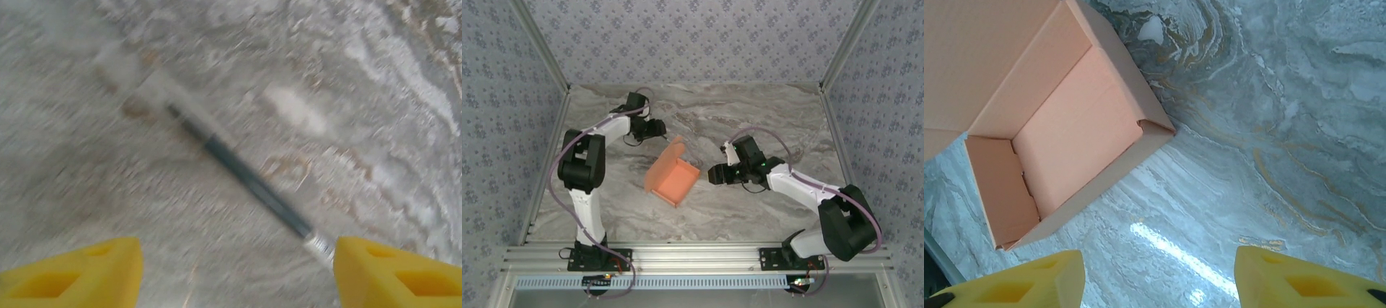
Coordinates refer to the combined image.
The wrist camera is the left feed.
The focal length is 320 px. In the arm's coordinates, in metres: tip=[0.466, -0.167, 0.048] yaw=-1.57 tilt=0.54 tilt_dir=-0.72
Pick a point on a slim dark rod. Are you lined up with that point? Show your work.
Slim dark rod: pixel (237, 174)
Where the gripper would land: (209, 224)
Error right in the picture ≈ 0.010 m
Error up in the picture ≈ 0.019 m
Picture right, in the arm's axes = (cos(yaw), sin(yaw)) = (cos(-1.57), sin(-1.57)) = (0.001, -1.000)
Picture up, in the arm's axes = (-sin(yaw), cos(yaw)) = (1.000, 0.001)
Move = error right × picture right + error up × picture up = 0.010 × (0.001, -1.000) + 0.019 × (1.000, 0.001) = (0.019, -0.010) m
Target = tip + move = (0.466, -0.167) + (0.019, -0.010) = (0.485, -0.177) m
Distance to move = √(0.019² + (-0.010)²) = 0.021 m
Lined up (within 0.02 m)? 0.021 ≥ 0.02, so no
